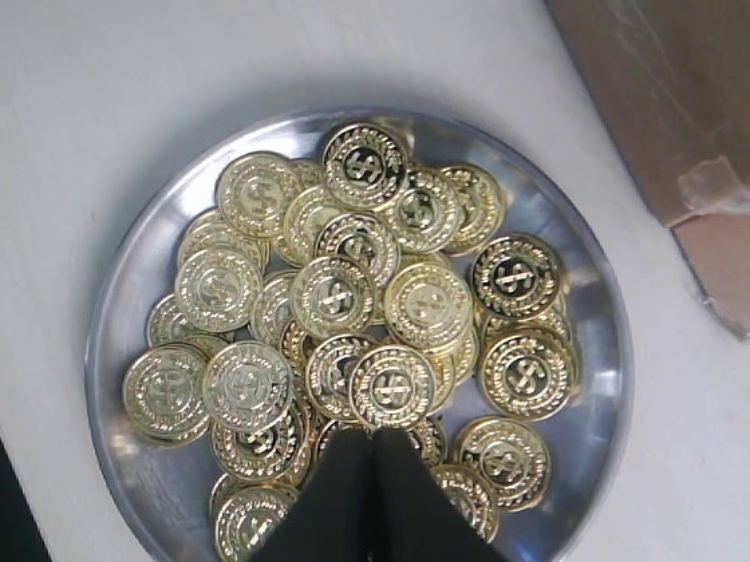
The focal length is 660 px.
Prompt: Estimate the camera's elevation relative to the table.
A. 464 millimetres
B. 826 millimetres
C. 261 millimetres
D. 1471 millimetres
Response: C

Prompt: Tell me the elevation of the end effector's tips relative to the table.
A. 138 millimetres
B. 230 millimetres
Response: A

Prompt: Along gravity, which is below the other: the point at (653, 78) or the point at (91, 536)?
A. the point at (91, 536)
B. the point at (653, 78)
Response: A

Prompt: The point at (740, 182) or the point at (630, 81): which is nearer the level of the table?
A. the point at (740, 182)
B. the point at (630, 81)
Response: B

